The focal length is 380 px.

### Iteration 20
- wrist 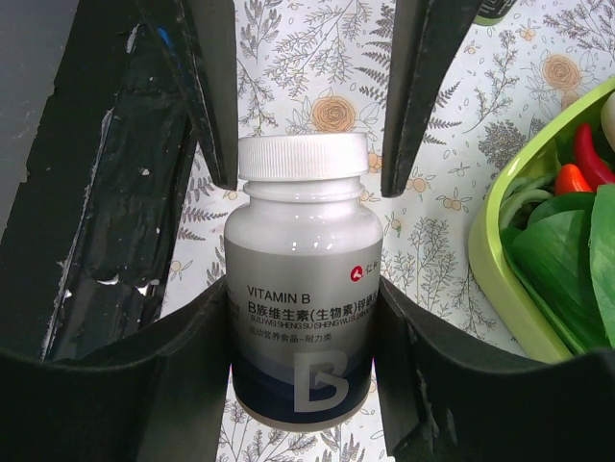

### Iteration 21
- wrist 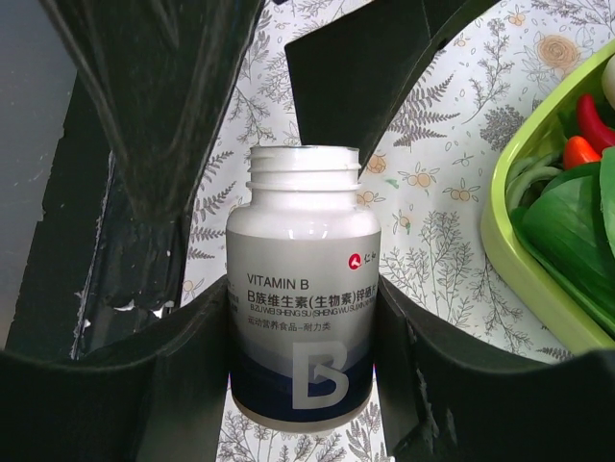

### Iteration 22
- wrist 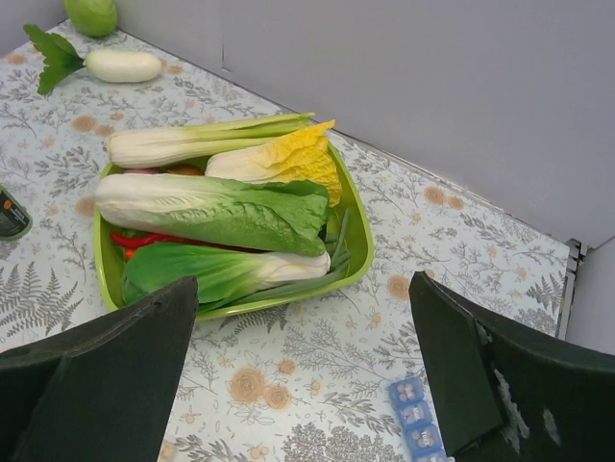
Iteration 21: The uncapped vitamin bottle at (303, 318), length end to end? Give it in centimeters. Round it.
9 cm, roughly.
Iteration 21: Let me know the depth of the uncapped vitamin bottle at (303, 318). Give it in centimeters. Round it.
Approximately 10 cm.
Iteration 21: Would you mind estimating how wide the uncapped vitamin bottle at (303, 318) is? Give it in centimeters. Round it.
Probably around 5 cm.
